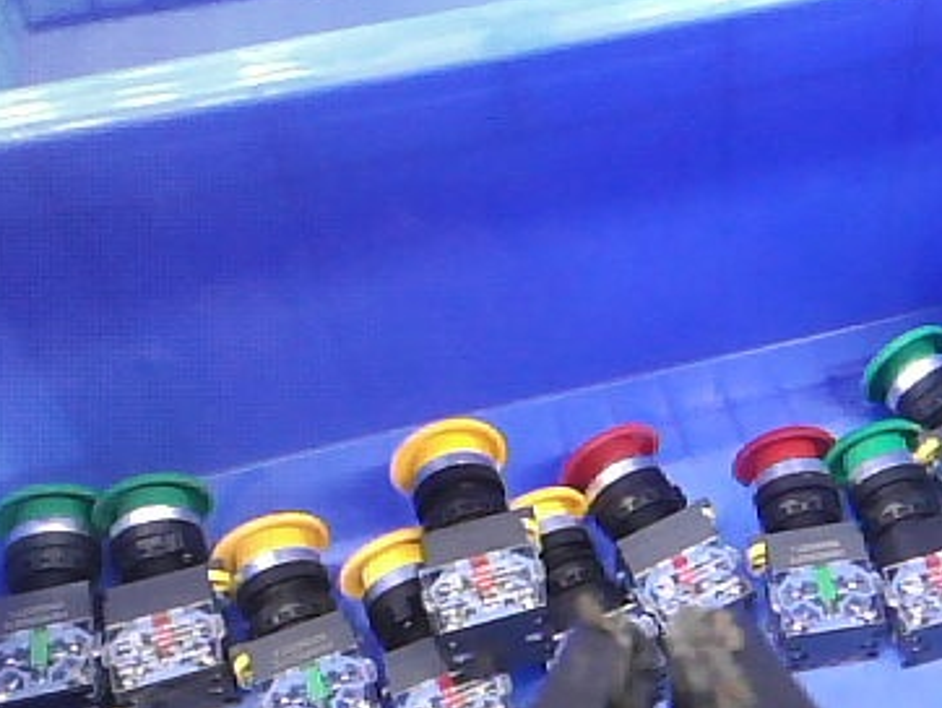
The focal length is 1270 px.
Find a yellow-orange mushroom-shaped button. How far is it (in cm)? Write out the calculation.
Pixel: (459, 435)
Edges: (390, 468), (500, 434)
Apparent size = sqrt((500 - 390)^2 + (468 - 434)^2) = 115 px
True size: about 3.7 cm
Depth = focal length * true size / apparent size = 1270 * 3.7 / 115 = 40.9 cm
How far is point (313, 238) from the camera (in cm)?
40.2
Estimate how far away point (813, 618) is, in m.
0.405
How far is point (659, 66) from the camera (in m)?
0.391
